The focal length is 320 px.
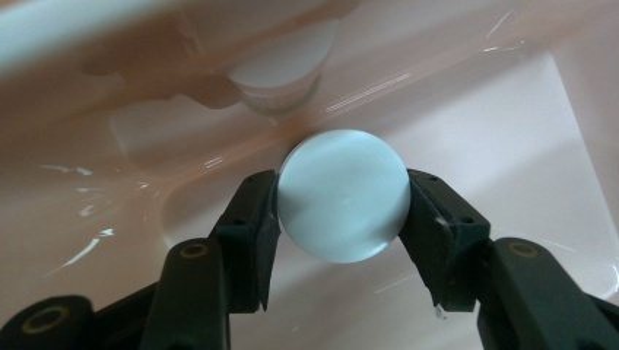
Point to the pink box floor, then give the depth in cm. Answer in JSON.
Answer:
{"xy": [510, 146], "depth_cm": 15.7}

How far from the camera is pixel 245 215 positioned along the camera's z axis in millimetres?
75

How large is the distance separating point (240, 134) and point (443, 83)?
0.10m

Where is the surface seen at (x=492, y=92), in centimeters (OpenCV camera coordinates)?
(8.9, -4.0, 15.4)

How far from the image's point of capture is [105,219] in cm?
14.2

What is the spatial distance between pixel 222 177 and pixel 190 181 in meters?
0.01

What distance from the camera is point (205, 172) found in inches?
5.67

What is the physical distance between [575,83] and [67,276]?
256 millimetres

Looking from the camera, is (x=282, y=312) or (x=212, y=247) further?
(x=282, y=312)

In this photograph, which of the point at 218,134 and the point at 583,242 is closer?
the point at 218,134

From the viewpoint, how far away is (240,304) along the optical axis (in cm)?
7.5

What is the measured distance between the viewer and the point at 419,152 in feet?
0.50

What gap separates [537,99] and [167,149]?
0.588 feet

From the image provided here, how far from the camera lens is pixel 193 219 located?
0.14 m

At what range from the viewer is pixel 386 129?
151 mm

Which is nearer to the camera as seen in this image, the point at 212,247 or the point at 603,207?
the point at 212,247

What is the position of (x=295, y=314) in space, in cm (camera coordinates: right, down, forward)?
(-0.7, 6.8, 15.4)

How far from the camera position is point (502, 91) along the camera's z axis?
0.15 m
